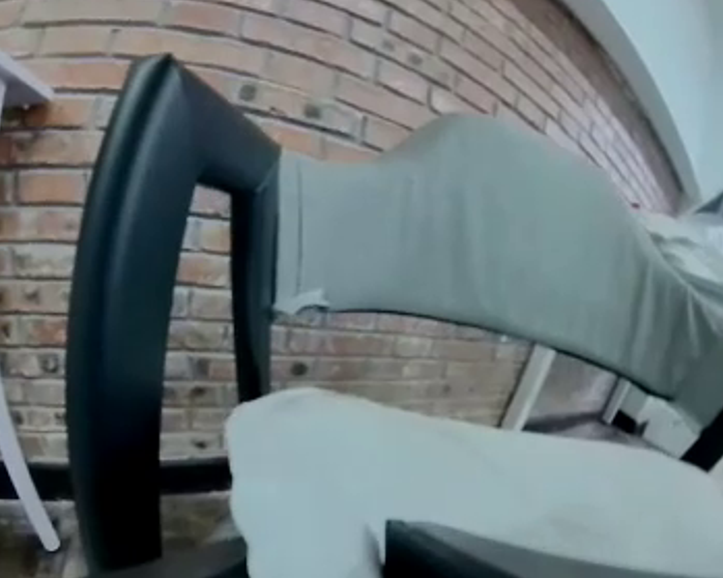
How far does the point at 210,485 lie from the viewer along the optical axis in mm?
573

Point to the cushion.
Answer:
[467, 475]

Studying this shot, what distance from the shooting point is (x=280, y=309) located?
0.721 ft

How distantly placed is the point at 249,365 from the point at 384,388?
57.7 centimetres

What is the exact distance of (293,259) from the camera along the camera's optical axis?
22.0 cm

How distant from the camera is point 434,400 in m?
0.822

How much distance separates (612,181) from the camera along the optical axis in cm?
36.3

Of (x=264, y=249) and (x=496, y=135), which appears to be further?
(x=496, y=135)

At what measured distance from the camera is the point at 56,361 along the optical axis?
1.323ft

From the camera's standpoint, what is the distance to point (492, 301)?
14.26 inches

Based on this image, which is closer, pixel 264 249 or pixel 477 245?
pixel 264 249

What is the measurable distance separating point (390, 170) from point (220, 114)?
21.4 cm

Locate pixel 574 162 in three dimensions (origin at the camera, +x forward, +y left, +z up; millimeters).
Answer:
(371, -272, 176)

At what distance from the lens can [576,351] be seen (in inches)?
13.55

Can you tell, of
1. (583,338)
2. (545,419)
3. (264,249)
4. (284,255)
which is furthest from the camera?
(545,419)

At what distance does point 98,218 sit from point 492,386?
103.8 cm

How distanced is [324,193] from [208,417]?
531 millimetres

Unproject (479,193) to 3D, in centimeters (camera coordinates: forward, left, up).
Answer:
(35.4, -13.2, 11.1)
